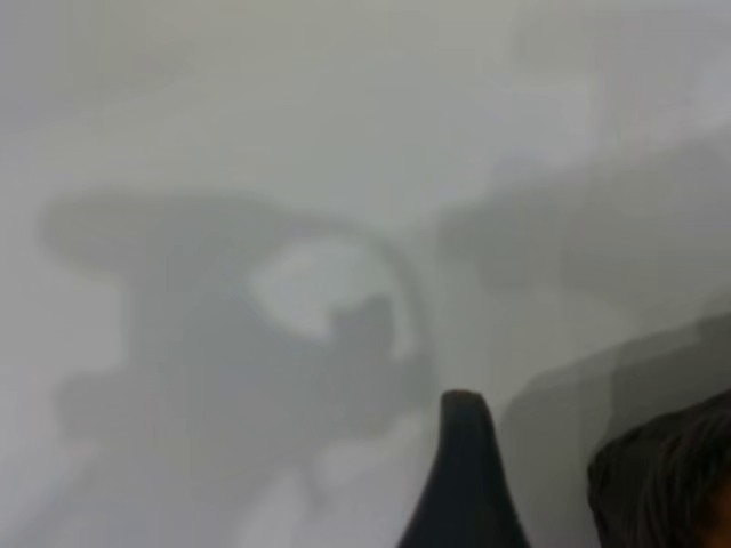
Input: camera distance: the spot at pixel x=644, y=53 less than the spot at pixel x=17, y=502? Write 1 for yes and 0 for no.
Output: 0
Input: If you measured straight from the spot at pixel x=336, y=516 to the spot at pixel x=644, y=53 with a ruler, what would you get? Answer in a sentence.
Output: A straight line from the spot at pixel x=336, y=516 to the spot at pixel x=644, y=53 would be 0.270m long.
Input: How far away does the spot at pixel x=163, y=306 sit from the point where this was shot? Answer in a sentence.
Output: The spot at pixel x=163, y=306 has a depth from the camera of 0.300m.
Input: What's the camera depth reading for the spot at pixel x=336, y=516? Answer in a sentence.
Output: From the lens, the spot at pixel x=336, y=516 is about 0.312m away.
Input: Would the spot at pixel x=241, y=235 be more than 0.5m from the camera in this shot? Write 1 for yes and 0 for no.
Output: 0
